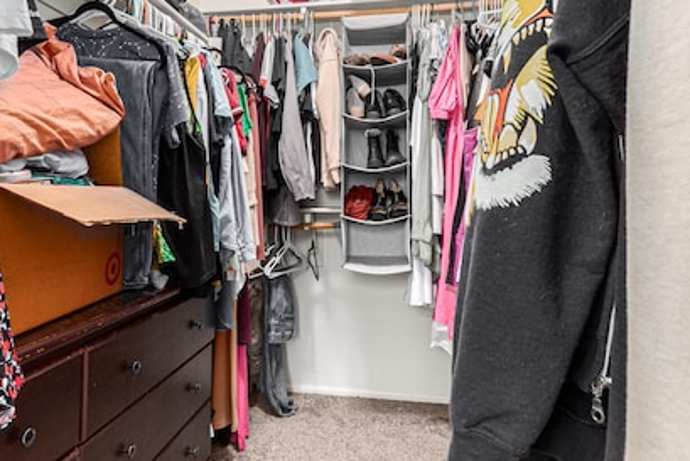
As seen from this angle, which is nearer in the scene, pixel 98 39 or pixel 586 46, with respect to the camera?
pixel 586 46

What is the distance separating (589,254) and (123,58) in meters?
1.25

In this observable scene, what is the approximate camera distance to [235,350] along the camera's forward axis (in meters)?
1.97

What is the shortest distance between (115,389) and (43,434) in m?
0.22

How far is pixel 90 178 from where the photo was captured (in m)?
1.09

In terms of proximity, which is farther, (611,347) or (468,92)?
(468,92)

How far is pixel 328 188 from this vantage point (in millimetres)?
2365

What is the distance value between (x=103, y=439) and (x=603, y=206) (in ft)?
3.54

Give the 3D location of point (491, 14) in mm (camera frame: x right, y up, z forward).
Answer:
(667, 1007, 2173)

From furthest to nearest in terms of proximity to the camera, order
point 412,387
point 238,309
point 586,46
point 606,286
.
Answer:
point 412,387
point 238,309
point 606,286
point 586,46

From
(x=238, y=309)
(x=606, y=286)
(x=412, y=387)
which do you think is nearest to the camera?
(x=606, y=286)

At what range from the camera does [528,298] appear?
1.58 feet

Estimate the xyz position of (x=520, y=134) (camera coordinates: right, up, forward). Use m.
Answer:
(0.18, 0.10, 0.49)

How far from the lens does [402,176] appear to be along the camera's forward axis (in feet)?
7.95

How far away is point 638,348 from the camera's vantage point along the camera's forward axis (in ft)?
1.22

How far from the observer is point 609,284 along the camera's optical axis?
477 millimetres

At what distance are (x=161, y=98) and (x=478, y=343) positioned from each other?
1.05 metres

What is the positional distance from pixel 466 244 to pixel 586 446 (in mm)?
242

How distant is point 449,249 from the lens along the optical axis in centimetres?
201

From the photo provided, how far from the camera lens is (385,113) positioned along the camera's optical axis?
2.32m

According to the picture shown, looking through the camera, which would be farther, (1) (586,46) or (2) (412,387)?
(2) (412,387)

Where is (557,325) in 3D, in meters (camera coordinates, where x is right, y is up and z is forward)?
(0.20, -0.09, 0.48)

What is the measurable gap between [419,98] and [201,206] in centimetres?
126
